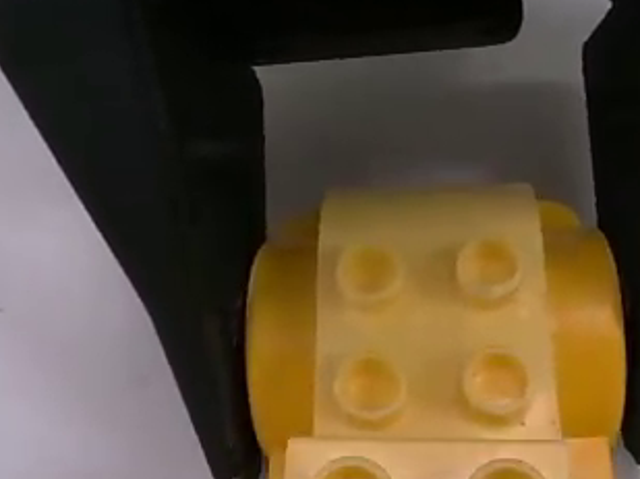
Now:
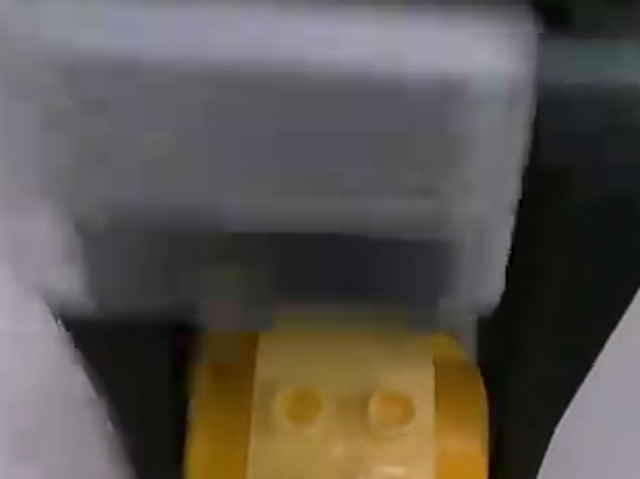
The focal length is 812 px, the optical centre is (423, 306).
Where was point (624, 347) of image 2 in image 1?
out of view
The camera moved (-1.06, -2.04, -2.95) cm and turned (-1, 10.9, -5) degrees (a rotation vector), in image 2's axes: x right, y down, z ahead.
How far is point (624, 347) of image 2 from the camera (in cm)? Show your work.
In image 1: out of view, so can't triangulate
Depth: about 19.7 cm
